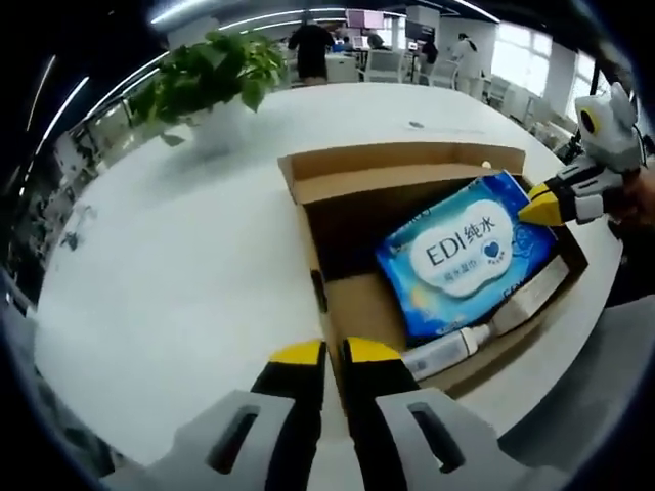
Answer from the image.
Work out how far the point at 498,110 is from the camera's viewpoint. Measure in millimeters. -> 2888 millimeters
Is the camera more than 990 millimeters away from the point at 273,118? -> nope
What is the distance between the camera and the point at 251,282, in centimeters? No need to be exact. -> 23 centimeters
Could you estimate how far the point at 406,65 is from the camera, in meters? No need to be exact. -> 2.48 meters
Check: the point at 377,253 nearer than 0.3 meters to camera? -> yep
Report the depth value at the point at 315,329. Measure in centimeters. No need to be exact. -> 19 centimeters
